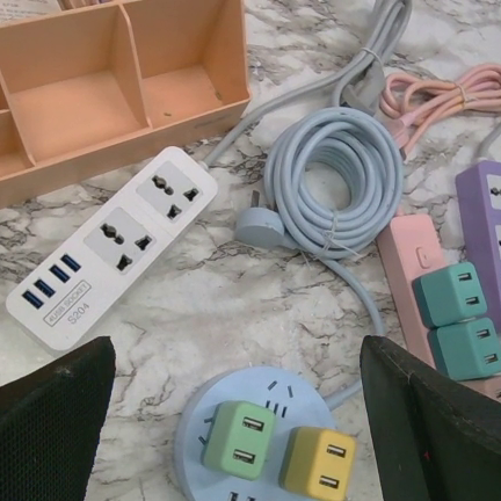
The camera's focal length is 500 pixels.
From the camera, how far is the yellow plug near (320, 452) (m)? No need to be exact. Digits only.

0.29

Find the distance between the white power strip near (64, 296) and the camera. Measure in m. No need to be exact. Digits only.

0.30

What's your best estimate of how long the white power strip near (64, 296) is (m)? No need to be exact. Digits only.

0.16

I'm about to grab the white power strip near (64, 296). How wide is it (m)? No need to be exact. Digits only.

0.05

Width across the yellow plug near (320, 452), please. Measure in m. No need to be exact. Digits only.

0.04

